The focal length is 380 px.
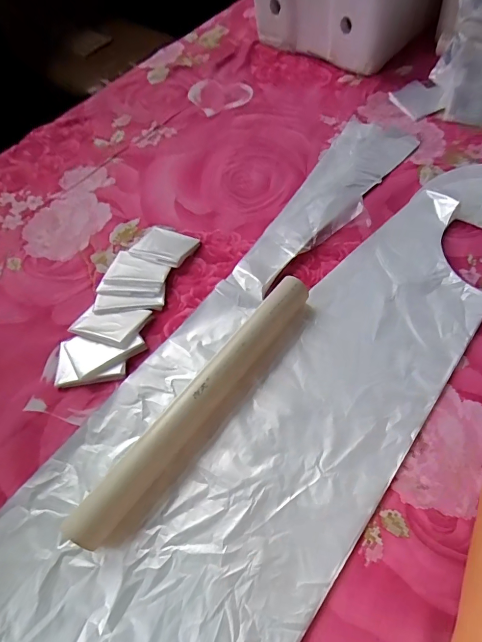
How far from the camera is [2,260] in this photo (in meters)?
0.618

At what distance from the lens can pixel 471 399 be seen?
1.236 ft

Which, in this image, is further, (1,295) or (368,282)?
(1,295)

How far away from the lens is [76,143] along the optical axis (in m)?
0.756

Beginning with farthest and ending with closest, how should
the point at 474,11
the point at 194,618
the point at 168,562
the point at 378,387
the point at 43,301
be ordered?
the point at 474,11 > the point at 43,301 > the point at 378,387 > the point at 168,562 > the point at 194,618

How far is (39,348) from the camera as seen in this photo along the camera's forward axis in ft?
1.672

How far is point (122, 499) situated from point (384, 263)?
0.418 meters

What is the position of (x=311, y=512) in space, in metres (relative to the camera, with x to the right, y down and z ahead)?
(0.070, 0.190, 0.332)

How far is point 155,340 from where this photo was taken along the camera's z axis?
0.486 m

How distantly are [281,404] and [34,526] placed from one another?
271 mm

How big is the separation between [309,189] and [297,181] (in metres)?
0.053

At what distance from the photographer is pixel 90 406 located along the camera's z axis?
44.9 cm

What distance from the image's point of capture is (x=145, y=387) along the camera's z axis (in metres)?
0.444

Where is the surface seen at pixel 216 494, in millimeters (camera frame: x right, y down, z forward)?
(-22, 179, 359)

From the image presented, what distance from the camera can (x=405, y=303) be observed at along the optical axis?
458mm

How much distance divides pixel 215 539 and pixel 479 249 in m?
0.500

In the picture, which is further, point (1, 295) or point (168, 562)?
point (1, 295)

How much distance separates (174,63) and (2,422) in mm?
768

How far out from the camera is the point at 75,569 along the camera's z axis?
33.8cm

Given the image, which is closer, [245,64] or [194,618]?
[194,618]

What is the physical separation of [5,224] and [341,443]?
1.974ft

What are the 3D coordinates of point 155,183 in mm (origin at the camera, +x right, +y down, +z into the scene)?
(-124, -203, 674)

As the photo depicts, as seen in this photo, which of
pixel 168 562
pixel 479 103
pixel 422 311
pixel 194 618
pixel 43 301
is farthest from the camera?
pixel 479 103
